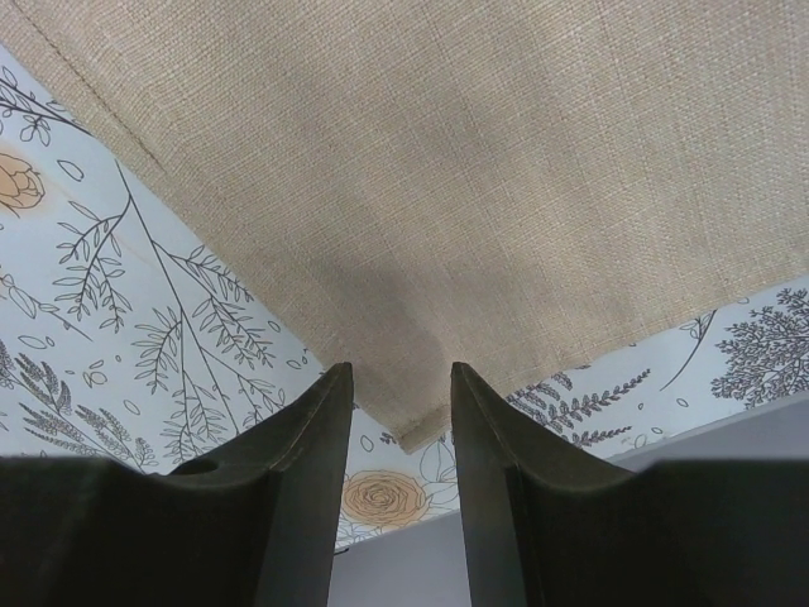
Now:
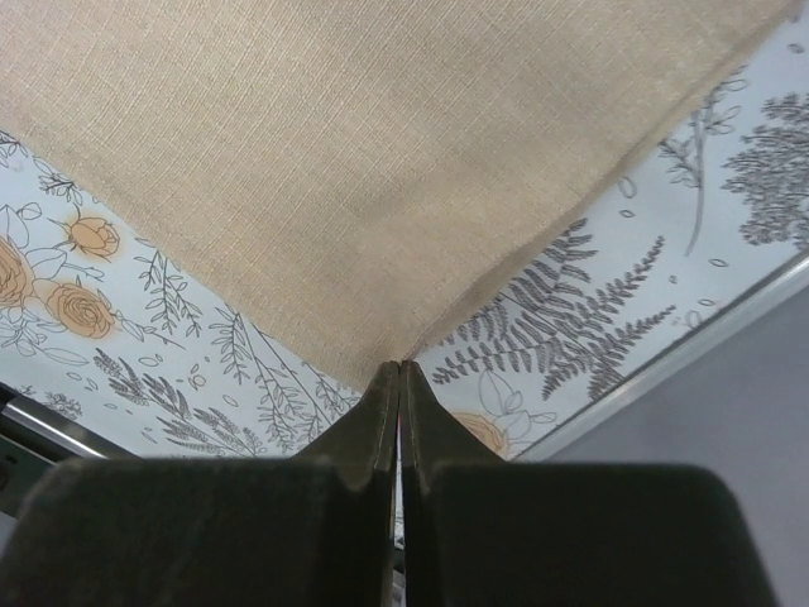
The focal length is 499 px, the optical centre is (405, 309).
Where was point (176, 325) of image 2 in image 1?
[90, 313]
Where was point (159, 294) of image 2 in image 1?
[80, 273]
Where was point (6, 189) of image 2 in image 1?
out of view
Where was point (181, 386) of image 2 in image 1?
[69, 378]
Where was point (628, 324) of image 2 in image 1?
[586, 432]
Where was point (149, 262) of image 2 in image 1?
[79, 234]
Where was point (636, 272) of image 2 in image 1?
[614, 392]
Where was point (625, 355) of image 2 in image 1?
hidden
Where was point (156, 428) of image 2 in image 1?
[14, 414]
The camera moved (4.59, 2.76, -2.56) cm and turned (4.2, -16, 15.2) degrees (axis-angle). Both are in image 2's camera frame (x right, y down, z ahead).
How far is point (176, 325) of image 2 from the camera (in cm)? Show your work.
Match in image 1: (90, 313)
Lens distortion: small
Corrected for the turn = (90, 313) rotated by (-4.2, 16, -15.2) degrees = (271, 403)
Parallax in x = 271 - 176 = 95 px
Pixels from centre = 271 - 405 = -134 px
Depth = (focal length * move right - pixels from centre * move ahead) / parallax = (499 * 4.59 - (-134) * (-2.56)) / 95 = (2290.41 - 343.04) / 95 = 1947.37 / 95 = 20.5 cm
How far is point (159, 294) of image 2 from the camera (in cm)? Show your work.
Match in image 1: (80, 273)
Lens distortion: small
Corrected for the turn = (80, 273) rotated by (-4.2, 16, -15.2) degrees = (256, 371)
Parallax in x = 256 - 159 = 97 px
Pixels from centre = 256 - 405 = -149 px
Depth = (focal length * move right - pixels from centre * move ahead) / parallax = (499 * 4.59 - (-149) * (-2.56)) / 97 = (2290.41 - 381.44) / 97 = 1908.97 / 97 = 19.7 cm
